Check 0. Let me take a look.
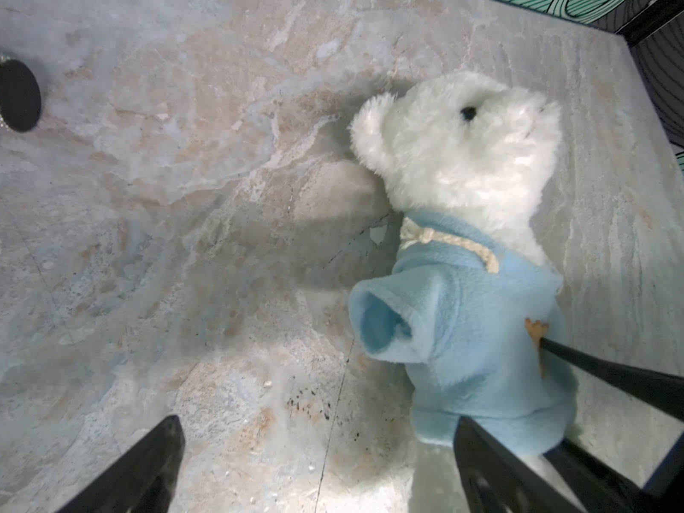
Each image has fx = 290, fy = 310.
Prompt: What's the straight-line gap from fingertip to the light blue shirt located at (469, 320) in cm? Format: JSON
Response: {"estimate_cm": 9.8}

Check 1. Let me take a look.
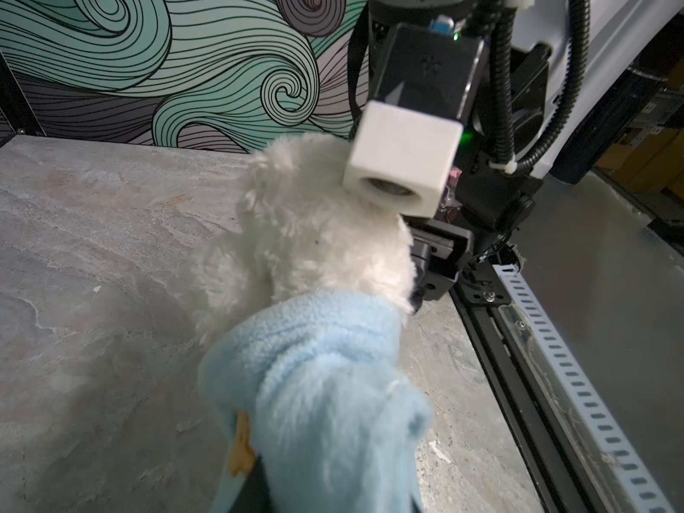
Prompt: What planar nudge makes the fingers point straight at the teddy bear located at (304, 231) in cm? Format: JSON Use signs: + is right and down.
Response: {"right_cm": -0.4, "down_cm": -5.0}

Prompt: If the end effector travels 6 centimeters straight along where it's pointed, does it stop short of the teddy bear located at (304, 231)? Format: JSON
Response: {"estimate": false}

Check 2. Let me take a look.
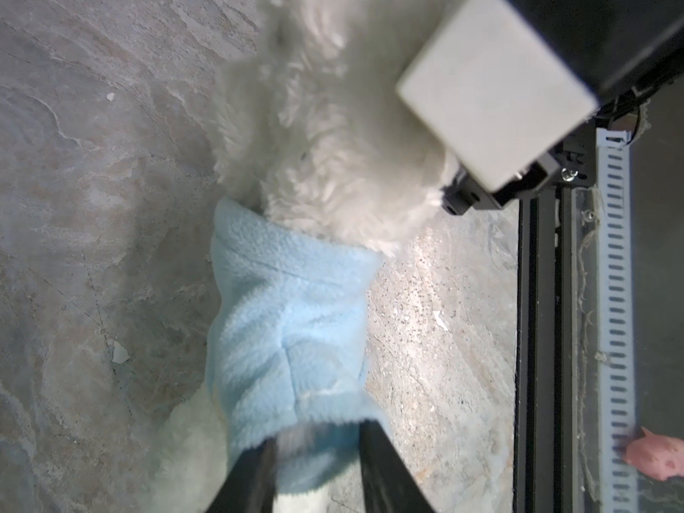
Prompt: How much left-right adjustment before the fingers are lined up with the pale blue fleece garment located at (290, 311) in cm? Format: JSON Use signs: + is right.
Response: {"right_cm": -0.9}

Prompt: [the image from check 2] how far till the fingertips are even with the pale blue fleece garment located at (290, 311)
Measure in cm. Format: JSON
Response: {"estimate_cm": 2.3}

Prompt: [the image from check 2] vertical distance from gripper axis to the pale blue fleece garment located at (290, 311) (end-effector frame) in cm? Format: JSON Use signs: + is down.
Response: {"down_cm": -2.8}

